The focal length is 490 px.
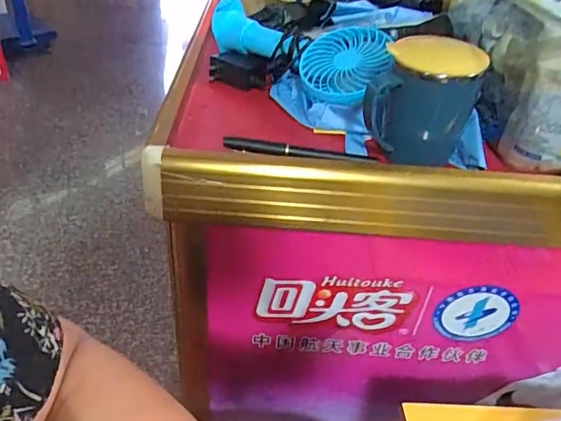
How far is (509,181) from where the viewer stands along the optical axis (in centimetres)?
42.4

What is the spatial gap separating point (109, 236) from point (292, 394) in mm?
819

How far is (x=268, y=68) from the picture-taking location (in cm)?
55.0

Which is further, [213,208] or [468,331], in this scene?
[468,331]

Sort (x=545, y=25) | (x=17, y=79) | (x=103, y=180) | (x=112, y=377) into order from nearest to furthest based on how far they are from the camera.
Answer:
(x=112, y=377) → (x=545, y=25) → (x=103, y=180) → (x=17, y=79)

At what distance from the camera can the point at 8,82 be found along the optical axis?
1.801m

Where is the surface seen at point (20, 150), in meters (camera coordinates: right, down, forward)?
(-0.846, -0.196, 1.565)

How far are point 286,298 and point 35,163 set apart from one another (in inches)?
51.08

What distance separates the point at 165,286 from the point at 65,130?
0.751 m

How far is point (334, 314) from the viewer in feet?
1.776

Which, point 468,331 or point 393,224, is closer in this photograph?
point 393,224

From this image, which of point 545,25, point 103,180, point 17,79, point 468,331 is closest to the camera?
point 545,25

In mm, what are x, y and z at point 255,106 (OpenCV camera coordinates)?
(-29, -121, 565)

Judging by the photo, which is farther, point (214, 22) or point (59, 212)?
point (59, 212)

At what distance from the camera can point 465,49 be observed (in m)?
0.429

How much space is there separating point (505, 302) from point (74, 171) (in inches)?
51.86

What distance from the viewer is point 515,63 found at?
0.456m

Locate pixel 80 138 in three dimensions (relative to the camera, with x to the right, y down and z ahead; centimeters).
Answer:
(-66.2, -23.8, 159.6)

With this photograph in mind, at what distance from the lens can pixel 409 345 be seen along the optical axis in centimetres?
57.2

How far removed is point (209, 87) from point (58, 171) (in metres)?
1.102

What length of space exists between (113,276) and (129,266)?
0.046 m

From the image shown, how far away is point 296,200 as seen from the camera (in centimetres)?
42.7

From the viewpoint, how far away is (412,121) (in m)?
0.448
